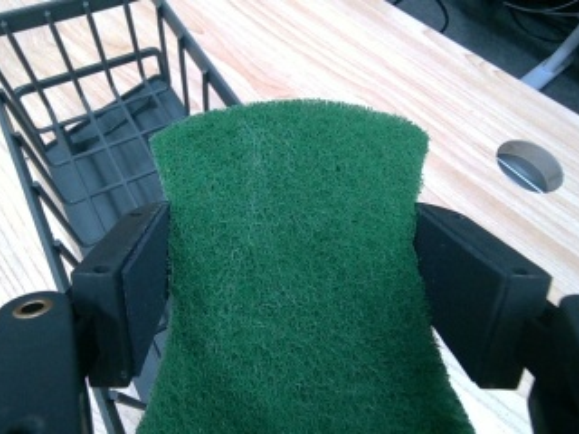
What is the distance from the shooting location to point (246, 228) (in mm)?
84

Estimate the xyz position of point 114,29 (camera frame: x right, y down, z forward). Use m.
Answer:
(-0.152, -0.163, 0.329)

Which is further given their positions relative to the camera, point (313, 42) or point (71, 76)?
point (313, 42)

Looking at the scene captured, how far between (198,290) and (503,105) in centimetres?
34.5

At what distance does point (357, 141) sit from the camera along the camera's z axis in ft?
0.303

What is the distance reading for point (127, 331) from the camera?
2.64 inches

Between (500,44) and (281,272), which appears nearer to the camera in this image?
(281,272)

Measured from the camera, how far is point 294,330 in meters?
0.080

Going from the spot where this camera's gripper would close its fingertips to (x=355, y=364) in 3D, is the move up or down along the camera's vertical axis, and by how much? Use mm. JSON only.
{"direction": "down", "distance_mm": 23}

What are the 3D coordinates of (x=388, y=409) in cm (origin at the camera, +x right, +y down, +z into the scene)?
(1.9, 3.8, 7.8)

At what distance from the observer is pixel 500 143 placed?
0.319 meters

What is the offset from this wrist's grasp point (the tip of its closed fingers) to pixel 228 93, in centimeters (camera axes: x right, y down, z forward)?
(-2.6, -6.0, 5.7)

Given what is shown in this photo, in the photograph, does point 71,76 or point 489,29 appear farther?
point 489,29

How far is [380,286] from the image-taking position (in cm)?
8.5

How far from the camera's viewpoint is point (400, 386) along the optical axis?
8.0 centimetres

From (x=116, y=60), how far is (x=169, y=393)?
0.694 feet

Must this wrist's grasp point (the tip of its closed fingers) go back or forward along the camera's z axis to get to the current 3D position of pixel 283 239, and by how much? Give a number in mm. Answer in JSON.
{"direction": "back", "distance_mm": 29}

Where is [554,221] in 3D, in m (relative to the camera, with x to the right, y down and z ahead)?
(0.184, 0.003, 0.288)

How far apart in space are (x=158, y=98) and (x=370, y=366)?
220mm

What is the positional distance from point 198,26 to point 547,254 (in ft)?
1.075

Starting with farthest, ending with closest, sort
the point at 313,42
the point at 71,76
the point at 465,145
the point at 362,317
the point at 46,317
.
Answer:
1. the point at 313,42
2. the point at 465,145
3. the point at 71,76
4. the point at 362,317
5. the point at 46,317

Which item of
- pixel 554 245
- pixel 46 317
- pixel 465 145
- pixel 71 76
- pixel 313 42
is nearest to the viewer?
pixel 46 317

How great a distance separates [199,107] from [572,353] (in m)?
0.279

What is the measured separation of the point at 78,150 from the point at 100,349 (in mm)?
208

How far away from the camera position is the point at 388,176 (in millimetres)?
92

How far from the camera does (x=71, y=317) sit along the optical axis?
0.060m

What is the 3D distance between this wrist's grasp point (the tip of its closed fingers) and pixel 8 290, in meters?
0.190
